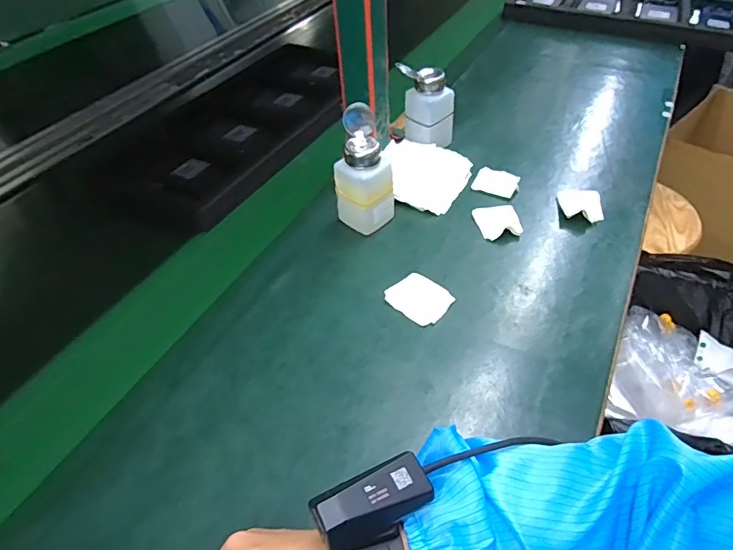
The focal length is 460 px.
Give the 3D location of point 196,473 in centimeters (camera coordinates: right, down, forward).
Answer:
(-13.5, 15.9, 36.4)

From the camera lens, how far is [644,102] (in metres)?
0.760

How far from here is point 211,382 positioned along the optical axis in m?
0.421

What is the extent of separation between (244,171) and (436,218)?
10.54 inches

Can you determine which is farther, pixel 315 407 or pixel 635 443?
pixel 315 407

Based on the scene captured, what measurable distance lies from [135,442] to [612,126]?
2.461 ft

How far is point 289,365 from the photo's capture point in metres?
0.432

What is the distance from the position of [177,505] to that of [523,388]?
11.85 inches

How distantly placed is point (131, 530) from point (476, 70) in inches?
32.36

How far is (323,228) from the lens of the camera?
1.859ft

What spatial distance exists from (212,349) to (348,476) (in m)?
0.184

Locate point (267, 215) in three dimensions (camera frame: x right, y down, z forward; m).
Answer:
(-0.123, -0.072, 0.601)

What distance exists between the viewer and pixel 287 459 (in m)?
0.371

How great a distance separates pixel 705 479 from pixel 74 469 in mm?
448

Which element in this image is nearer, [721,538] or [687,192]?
[721,538]

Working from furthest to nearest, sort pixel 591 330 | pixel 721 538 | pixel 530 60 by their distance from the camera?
1. pixel 530 60
2. pixel 591 330
3. pixel 721 538

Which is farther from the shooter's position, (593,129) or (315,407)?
(593,129)

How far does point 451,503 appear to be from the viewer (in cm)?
27.8

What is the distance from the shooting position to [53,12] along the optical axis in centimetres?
182.0

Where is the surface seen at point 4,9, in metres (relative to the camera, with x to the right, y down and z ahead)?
(-1.176, -0.855, 1.683)

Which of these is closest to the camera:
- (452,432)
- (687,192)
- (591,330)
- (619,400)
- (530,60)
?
(452,432)

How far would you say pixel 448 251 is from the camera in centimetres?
53.1

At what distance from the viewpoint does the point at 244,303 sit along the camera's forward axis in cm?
49.2
